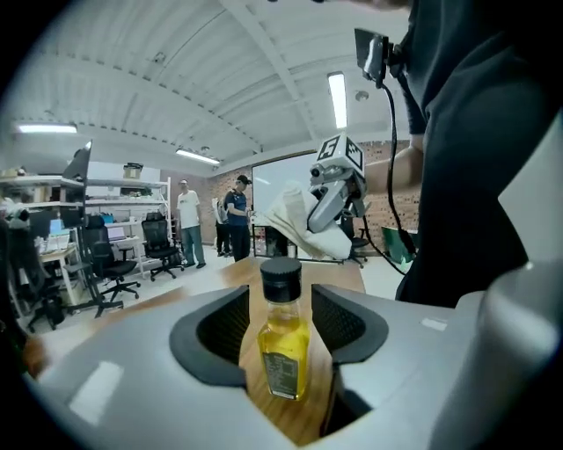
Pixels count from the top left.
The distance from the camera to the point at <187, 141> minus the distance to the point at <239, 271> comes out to 2.00 metres.
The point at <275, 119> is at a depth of 2.31 metres.
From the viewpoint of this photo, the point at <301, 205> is 0.20 metres away.
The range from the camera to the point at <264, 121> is 2.38 metres.
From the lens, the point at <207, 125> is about 2.17 metres away.
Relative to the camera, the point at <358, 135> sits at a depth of 2.43 metres.
